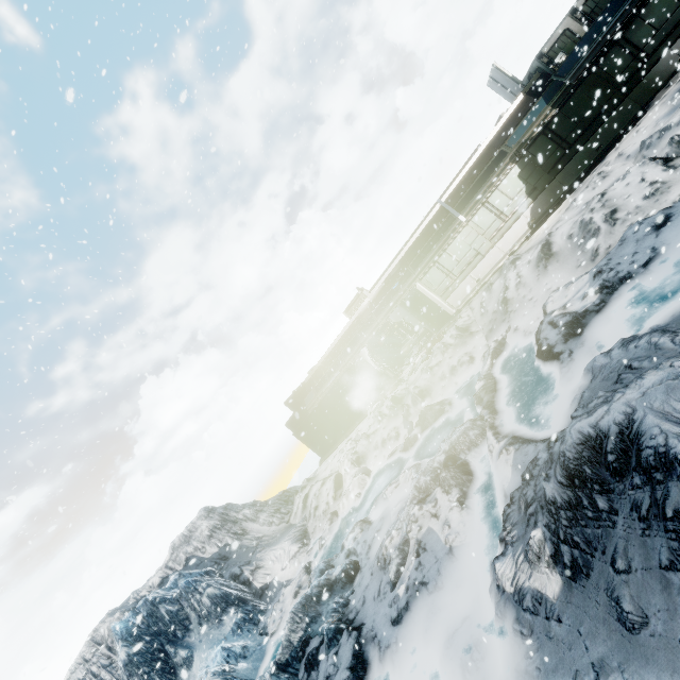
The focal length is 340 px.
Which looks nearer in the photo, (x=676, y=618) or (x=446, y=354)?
(x=676, y=618)

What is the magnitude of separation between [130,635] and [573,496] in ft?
69.9

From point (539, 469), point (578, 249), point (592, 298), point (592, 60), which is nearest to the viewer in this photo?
point (539, 469)

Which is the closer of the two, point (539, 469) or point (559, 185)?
point (539, 469)

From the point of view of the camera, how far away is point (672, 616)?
3367 mm

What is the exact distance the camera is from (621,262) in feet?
30.4

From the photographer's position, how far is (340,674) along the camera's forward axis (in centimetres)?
752

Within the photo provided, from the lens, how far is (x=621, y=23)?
42.1 ft

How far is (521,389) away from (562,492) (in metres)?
6.04

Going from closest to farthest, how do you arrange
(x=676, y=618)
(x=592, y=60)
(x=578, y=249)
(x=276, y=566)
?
(x=676, y=618) < (x=578, y=249) < (x=592, y=60) < (x=276, y=566)

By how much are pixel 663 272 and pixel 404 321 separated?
11.8 metres

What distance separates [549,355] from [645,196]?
5.82m

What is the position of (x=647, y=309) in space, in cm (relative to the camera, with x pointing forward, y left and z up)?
(779, -705, 69)

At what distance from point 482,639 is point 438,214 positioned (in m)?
18.9

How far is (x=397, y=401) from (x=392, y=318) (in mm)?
4632

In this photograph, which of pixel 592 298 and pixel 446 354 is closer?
pixel 592 298

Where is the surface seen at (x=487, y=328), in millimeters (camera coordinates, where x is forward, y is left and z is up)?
(14875, -6438, 488)

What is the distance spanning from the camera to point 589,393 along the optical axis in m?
7.06

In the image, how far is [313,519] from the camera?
18031 millimetres

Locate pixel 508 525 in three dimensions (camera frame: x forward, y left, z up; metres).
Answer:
(6.40, -3.17, -3.49)

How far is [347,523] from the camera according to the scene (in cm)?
1512

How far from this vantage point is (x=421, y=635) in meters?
6.84

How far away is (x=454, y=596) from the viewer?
6793 mm
